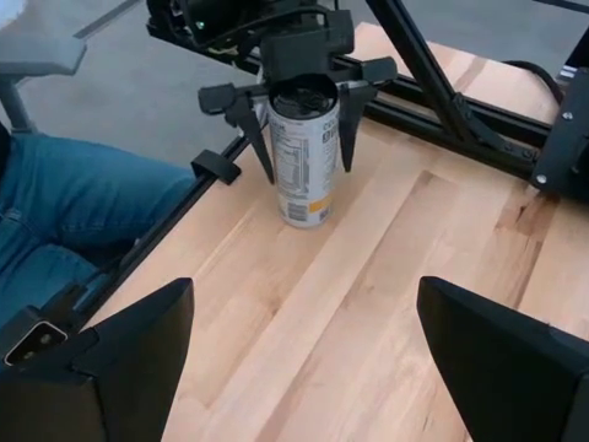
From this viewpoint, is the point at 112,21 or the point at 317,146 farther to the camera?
the point at 112,21

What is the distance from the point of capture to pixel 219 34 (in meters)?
0.38

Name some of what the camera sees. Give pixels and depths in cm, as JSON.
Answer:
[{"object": "white printed can", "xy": [302, 155], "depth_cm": 34.7}, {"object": "chair armrest", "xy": [19, 55], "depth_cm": 59.6}]

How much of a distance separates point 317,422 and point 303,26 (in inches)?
12.42

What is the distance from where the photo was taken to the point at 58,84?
1876 mm

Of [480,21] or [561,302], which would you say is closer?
[561,302]

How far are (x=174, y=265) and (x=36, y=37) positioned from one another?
0.50 m

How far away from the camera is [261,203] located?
44.5 centimetres

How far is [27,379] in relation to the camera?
0.05 meters

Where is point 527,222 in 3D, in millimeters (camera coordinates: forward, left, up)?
(421, -239, -2)

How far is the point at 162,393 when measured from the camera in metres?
0.08

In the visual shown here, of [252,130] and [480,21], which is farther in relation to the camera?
[480,21]

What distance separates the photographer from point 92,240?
2.095 ft

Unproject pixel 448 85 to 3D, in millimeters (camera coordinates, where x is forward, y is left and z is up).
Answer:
(430, -162, 144)

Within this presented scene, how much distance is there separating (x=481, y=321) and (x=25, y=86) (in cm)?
234.4

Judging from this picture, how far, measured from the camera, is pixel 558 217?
42.3cm

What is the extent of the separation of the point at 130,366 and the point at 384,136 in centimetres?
46.4

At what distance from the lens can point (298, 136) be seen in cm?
33.2
